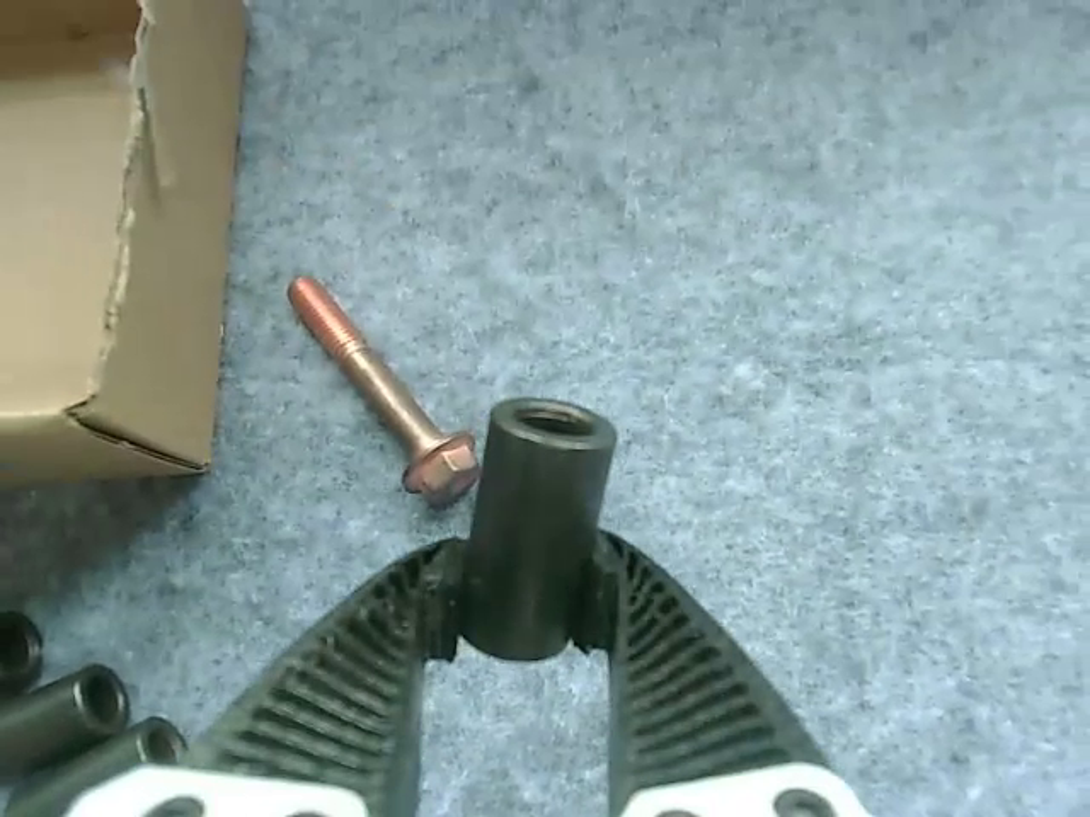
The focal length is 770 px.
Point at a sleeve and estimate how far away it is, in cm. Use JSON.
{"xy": [535, 530], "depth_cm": 10.9}
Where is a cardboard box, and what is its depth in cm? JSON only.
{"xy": [171, 254], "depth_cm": 18.4}
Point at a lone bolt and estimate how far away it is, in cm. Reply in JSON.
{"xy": [378, 394], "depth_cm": 19.6}
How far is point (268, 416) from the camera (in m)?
0.206
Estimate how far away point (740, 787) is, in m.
0.074
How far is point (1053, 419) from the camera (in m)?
0.190
